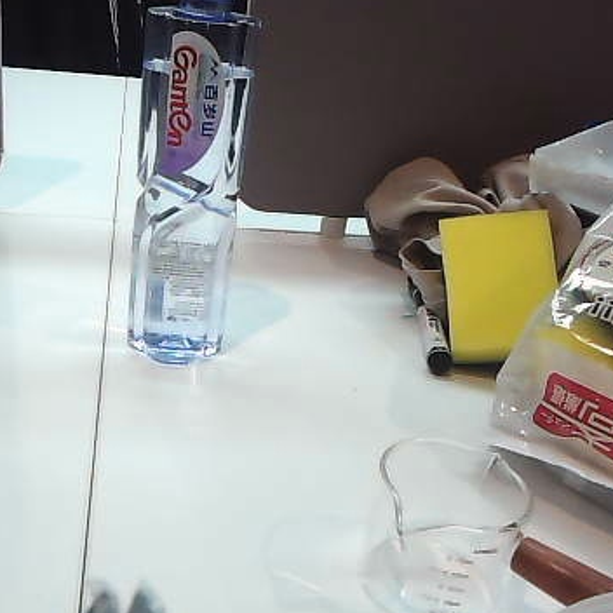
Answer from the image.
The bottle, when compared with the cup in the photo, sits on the left.
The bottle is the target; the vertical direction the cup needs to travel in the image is up.
